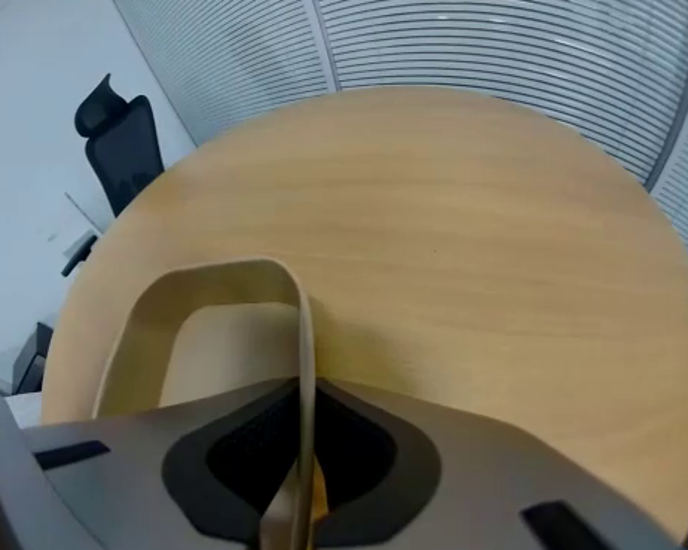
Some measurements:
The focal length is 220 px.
- Could you estimate how far the point at (363, 393) is from the camera? (Unit: inches)
- The distance between the lens and the point at (363, 393) is 4 inches.
- Which one is farther, camera-wise: the point at (241, 314) or the point at (192, 104)?
- Depth comparison of the point at (241, 314) and the point at (192, 104): the farther is the point at (192, 104).
- closest to cam between the point at (213, 88) and the point at (306, 428)?
- Of the point at (213, 88) and the point at (306, 428), the shallower in depth is the point at (306, 428).
